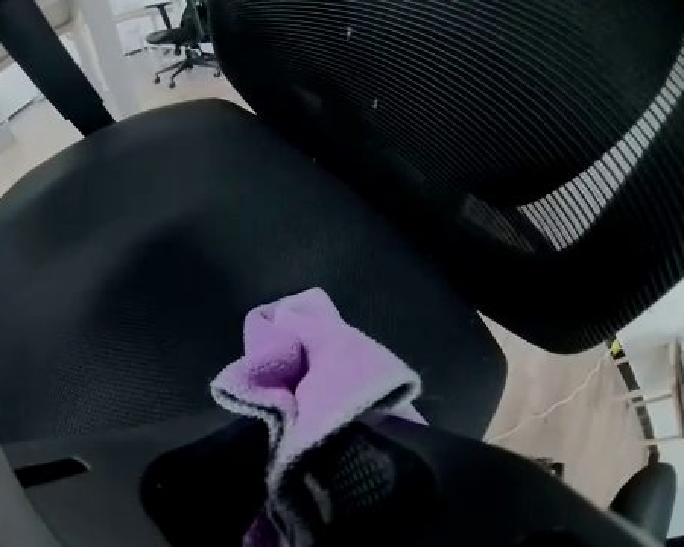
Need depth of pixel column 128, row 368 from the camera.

Roughly 0.091 m.

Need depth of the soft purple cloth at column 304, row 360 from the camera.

Roughly 0.098 m.

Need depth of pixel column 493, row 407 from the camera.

Roughly 0.134 m.

